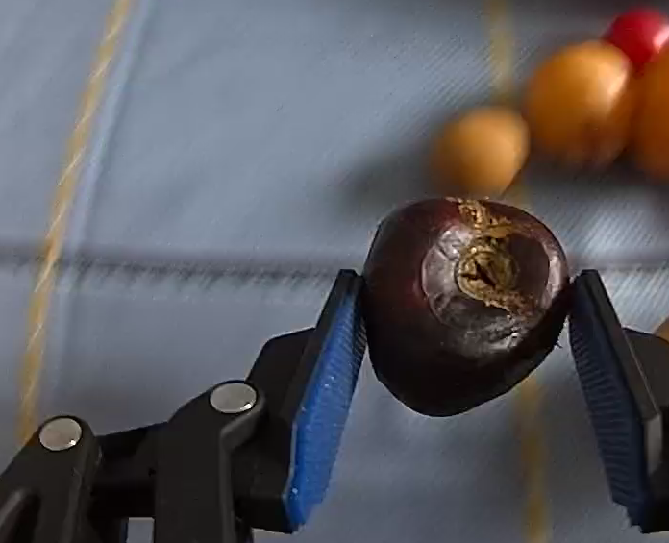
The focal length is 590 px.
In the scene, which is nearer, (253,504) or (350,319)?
(253,504)

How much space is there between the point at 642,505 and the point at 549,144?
0.447 feet

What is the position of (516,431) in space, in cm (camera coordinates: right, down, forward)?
(5.1, 4.8, 16.4)

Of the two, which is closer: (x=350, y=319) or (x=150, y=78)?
(x=350, y=319)

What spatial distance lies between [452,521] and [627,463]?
9.4 centimetres

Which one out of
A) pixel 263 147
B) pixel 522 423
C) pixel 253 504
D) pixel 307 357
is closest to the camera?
pixel 253 504

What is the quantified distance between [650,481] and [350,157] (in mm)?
148

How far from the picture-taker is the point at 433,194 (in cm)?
18.9

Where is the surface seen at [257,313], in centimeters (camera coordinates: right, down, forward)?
(-2.4, 1.3, 18.1)

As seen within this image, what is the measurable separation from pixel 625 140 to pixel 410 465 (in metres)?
0.12

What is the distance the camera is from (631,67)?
178 millimetres

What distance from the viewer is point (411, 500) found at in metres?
0.16

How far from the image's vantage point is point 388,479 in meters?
0.16

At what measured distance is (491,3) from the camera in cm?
21.2

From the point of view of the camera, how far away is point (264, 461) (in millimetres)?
78

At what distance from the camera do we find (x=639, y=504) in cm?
6.7

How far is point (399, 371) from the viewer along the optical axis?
11.2 centimetres

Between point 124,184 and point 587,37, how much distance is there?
18.4 centimetres

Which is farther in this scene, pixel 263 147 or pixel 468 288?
pixel 263 147

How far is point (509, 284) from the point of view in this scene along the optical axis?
4.36 inches

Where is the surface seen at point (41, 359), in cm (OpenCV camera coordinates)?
(-9.8, 3.3, 17.9)

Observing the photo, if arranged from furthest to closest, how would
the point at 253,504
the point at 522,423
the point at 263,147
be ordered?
the point at 263,147 > the point at 522,423 > the point at 253,504

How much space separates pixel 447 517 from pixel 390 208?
97 mm
